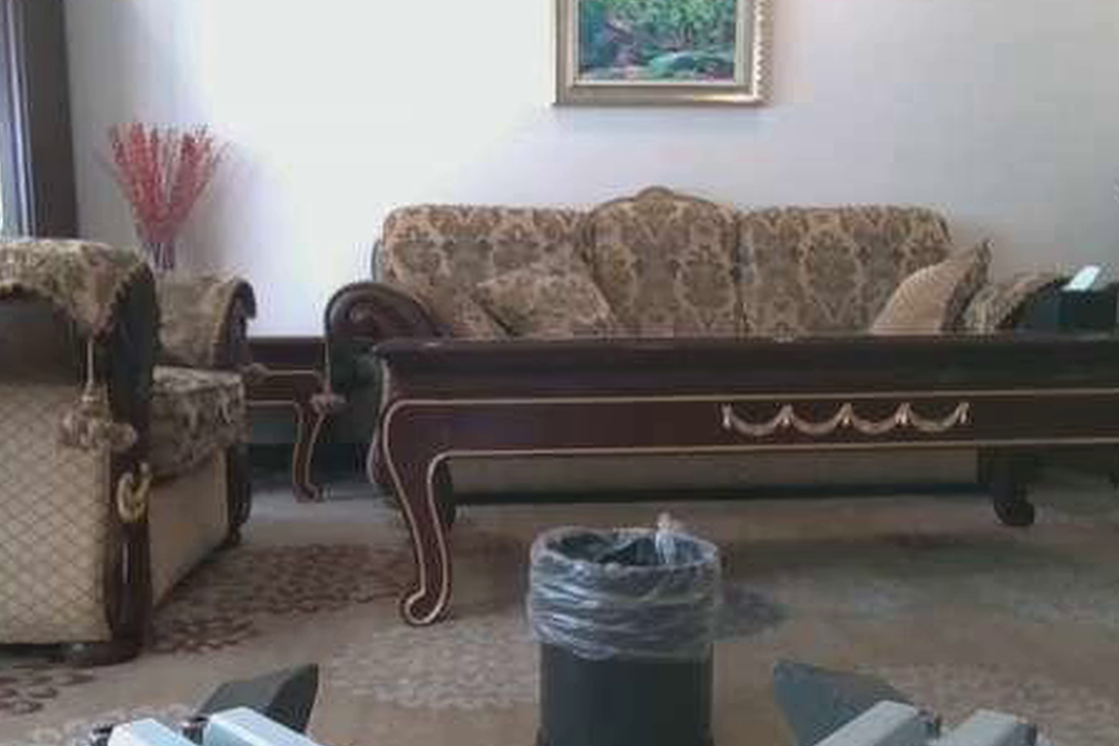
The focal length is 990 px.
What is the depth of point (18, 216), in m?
3.245
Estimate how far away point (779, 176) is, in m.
3.758
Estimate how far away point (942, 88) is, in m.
3.736
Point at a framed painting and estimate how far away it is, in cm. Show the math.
Pixel: (657, 3)
Endpoints: (556, 13), (762, 13)
Apparent size = 762 - 556 = 206 px
Real size ~ 76.8 cm
Distance from the camera = focal length * real size / apparent size = 990 * 76.8 / 206 = 369.1 cm
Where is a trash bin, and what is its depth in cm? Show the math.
Pixel: (624, 604)
Endpoints: (539, 642), (712, 642)
Apparent size = 712 - 539 = 173 px
Real size ~ 20.1 cm
Distance from the camera = focal length * real size / apparent size = 990 * 20.1 / 173 = 115.0 cm
